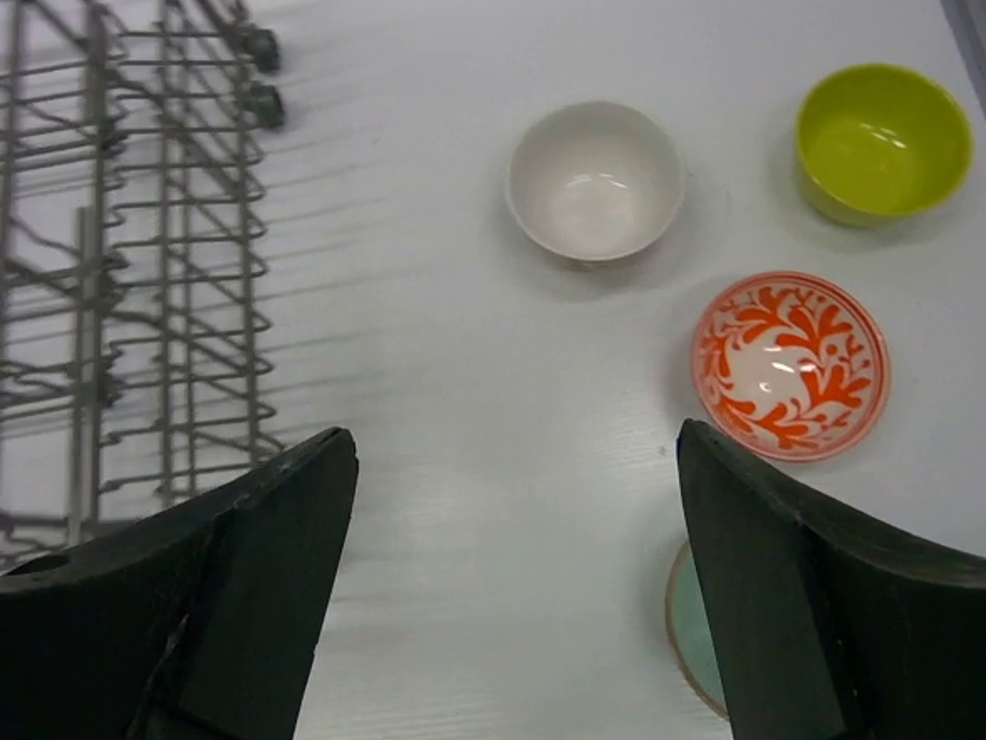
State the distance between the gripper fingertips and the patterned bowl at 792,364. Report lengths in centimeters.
about 32.3cm
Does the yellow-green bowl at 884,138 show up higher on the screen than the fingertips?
yes
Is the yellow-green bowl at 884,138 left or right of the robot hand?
right
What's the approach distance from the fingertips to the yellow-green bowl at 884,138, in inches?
about 13.2in
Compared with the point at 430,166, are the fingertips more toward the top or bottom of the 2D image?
bottom
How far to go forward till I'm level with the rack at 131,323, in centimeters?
about 22.4cm
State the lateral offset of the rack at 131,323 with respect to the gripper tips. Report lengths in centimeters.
left: 27.2cm
